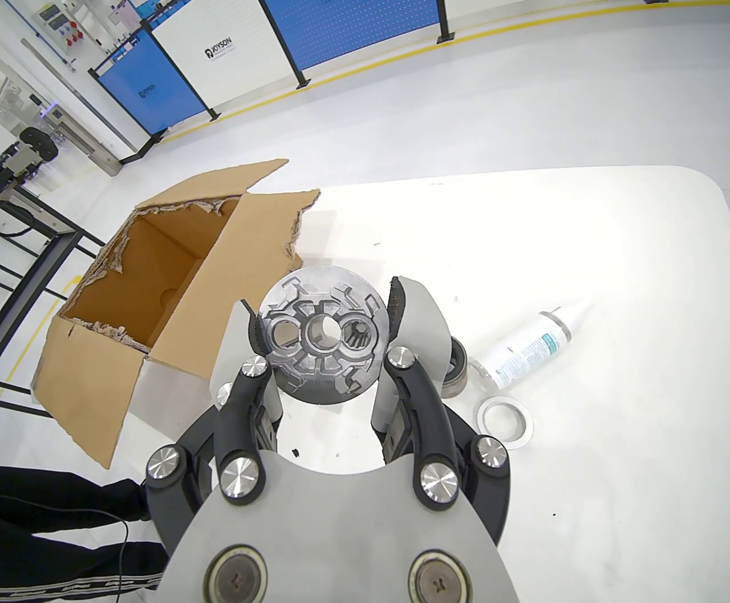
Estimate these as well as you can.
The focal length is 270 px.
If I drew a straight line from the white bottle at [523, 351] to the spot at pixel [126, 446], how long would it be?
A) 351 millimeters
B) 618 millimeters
B
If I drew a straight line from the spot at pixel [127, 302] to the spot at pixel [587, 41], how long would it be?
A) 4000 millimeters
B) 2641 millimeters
B
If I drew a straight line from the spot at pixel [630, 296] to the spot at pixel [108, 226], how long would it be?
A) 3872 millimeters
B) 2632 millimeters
A
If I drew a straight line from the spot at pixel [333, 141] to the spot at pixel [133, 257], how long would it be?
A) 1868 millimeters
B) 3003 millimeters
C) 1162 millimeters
A
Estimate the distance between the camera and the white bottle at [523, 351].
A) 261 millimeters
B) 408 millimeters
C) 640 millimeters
A
